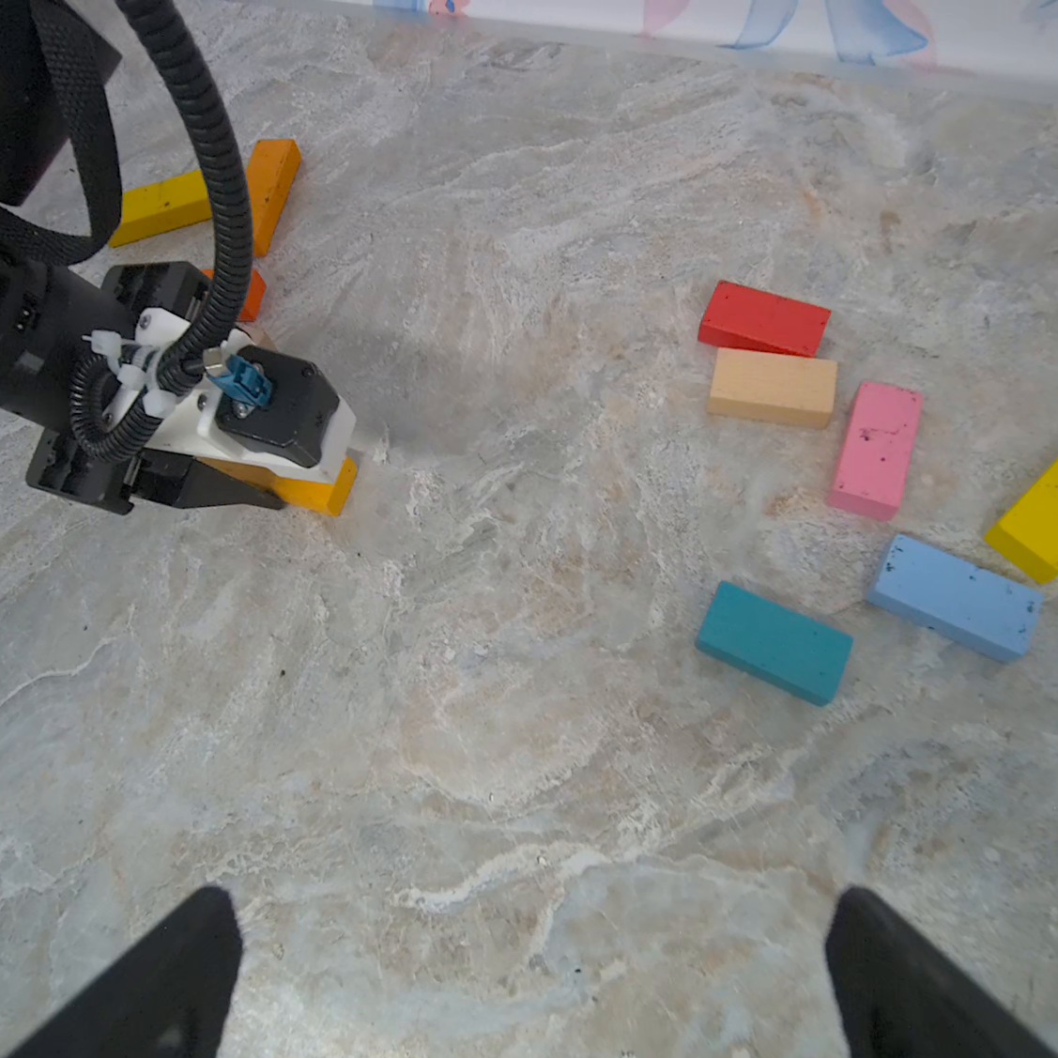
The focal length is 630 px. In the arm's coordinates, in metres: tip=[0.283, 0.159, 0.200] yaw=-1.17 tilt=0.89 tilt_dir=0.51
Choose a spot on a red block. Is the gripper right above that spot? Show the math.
Red block: pixel (763, 321)
Going straight down, the gripper lands at: (602, 885)
Error right in the picture ≈ 0.095 m
Error up in the picture ≈ 0.254 m
Picture right, in the arm's axes = (cos(yaw), sin(yaw)) = (cos(-1.17), sin(-1.17)) = (0.390, -0.921)
Picture up, in the arm's axes = (-sin(yaw), cos(yaw)) = (0.921, 0.390)
Move = error right · picture right + error up · picture up = 0.095 · (0.390, -0.921) + 0.254 · (0.921, 0.390) = (0.271, 0.012) m
New position = tip + move = (0.283, 0.159) + (0.271, 0.012) = (0.554, 0.171) m
Length of the move = √(0.271² + 0.012²) = 0.271 m
Lined up (within 0.02 m)? 0.271 ≥ 0.02, so no
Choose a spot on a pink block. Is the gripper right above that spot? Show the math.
Pink block: pixel (876, 448)
Going straight down, the gripper lands at: (602, 885)
Error right in the picture ≈ 0.138 m
Error up in the picture ≈ 0.178 m
Picture right, in the arm's axes = (cos(yaw), sin(yaw)) = (cos(-1.17), sin(-1.17)) = (0.390, -0.921)
Picture up, in the arm's axes = (-sin(yaw), cos(yaw)) = (0.921, 0.390)
Move = error right · picture right + error up · picture up = 0.138 · (0.390, -0.921) + 0.178 · (0.921, 0.390) = (0.218, -0.058) m
New position = tip + move = (0.283, 0.159) + (0.218, -0.058) = (0.501, 0.101) m
Length of the move = √(0.218² + (-0.058)²) = 0.226 m
Lined up (within 0.02 m)? 0.226 ≥ 0.02, so no
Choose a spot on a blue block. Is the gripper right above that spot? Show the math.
Blue block: pixel (956, 598)
Going straight down, the gripper lands at: (602, 885)
Error right in the picture ≈ 0.157 m
Error up in the picture ≈ 0.106 m
Picture right, in the arm's axes = (cos(yaw), sin(yaw)) = (cos(-1.17), sin(-1.17)) = (0.390, -0.921)
Picture up, in the arm's axes = (-sin(yaw), cos(yaw)) = (0.921, 0.390)
Move = error right · picture right + error up · picture up = 0.157 · (0.390, -0.921) + 0.106 · (0.921, 0.390) = (0.159, -0.103) m
New position = tip + move = (0.283, 0.159) + (0.159, -0.103) = (0.442, 0.056) m
Length of the move = √(0.159² + (-0.103)²) = 0.189 m
Lined up (within 0.02 m)? 0.189 ≥ 0.02, so no
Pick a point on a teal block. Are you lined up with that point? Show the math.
Teal block: pixel (773, 640)
Going straight down, the gripper lands at: (602, 885)
Error right in the picture ≈ 0.078 m
Error up in the picture ≈ 0.092 m
Picture right, in the arm's axes = (cos(yaw), sin(yaw)) = (cos(-1.17), sin(-1.17)) = (0.390, -0.921)
Picture up, in the arm's axes = (-sin(yaw), cos(yaw)) = (0.921, 0.390)
Move = error right · picture right + error up · picture up = 0.078 · (0.390, -0.921) + 0.092 · (0.921, 0.390) = (0.115, -0.036) m
New position = tip + move = (0.283, 0.159) + (0.115, -0.036) = (0.398, 0.123) m
Length of the move = √(0.115² + (-0.036)²) = 0.121 m
Lined up (within 0.02 m)? 0.121 ≥ 0.02, so no
